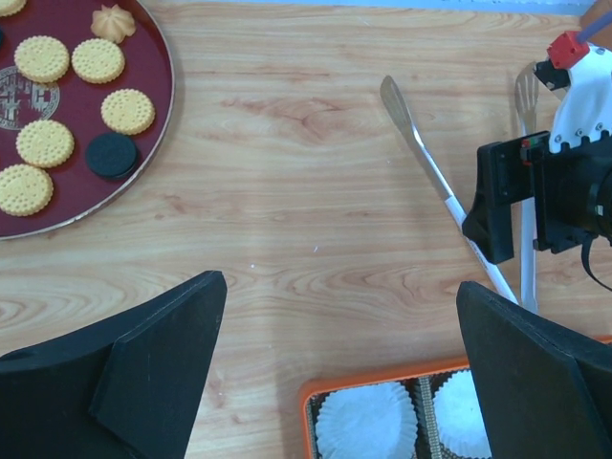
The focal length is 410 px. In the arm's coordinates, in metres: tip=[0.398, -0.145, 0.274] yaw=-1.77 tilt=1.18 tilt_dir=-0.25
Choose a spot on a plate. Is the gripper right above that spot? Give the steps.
Plate: pixel (72, 107)
Where the gripper would land: (302, 332)
Offset right in the image ≈ -0.242 m
Offset up in the image ≈ 0.208 m
Image right, in the arm's axes = (cos(yaw), sin(yaw)) = (cos(-1.77), sin(-1.77)) = (-0.198, -0.980)
Image up, in the arm's axes = (-sin(yaw), cos(yaw)) = (0.980, -0.198)
Move = offset right × image right + offset up × image up = -0.242 × (-0.198, -0.980) + 0.208 × (0.980, -0.198) = (0.252, 0.196) m
Goal = tip + move = (0.398, -0.145) + (0.252, 0.196) = (0.650, 0.051) m
Distance to move = √(0.252² + 0.196²) = 0.319 m
Lined up (within 0.02 m)? 0.319 ≥ 0.02, so no
